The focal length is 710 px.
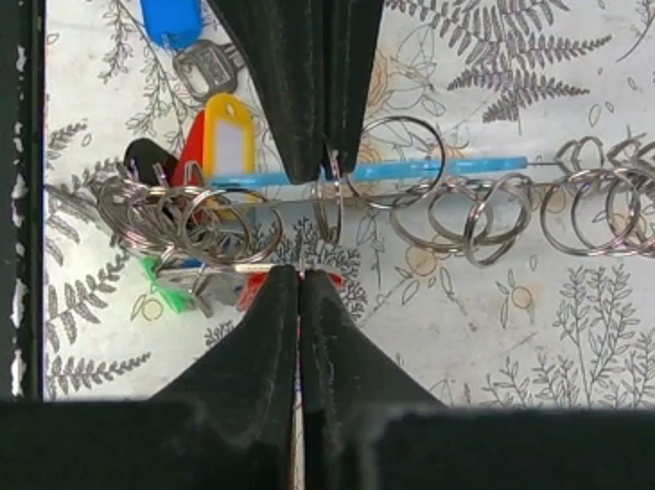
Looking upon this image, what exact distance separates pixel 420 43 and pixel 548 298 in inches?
4.45

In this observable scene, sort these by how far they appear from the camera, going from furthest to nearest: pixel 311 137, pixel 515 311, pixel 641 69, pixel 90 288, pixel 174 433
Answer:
pixel 641 69
pixel 515 311
pixel 90 288
pixel 311 137
pixel 174 433

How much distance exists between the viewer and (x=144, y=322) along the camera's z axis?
25.0cm

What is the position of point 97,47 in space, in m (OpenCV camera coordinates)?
(-0.088, -0.076, 0.262)

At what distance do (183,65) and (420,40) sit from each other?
0.096 m

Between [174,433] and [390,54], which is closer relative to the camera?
[174,433]

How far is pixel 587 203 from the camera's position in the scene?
28.4 cm

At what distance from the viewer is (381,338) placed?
0.864ft

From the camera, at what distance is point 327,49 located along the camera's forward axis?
123mm

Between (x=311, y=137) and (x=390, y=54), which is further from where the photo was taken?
(x=390, y=54)

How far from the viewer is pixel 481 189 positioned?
0.278 metres

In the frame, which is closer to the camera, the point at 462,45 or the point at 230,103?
the point at 230,103

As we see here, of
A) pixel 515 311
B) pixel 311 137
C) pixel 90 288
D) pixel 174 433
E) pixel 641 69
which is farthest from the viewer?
pixel 641 69

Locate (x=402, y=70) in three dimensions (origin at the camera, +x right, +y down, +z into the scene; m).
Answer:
(0.030, -0.070, 0.280)

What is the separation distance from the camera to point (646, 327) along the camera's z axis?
280 millimetres

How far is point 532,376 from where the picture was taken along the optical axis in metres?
0.270

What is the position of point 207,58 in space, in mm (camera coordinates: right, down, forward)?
(-47, -72, 266)

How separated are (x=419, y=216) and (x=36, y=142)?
0.146m

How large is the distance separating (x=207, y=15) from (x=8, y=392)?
157mm

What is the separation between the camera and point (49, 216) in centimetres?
25.0

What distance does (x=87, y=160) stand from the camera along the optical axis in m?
0.255

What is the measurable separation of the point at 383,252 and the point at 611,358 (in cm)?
9.7

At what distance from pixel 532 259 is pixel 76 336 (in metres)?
0.173
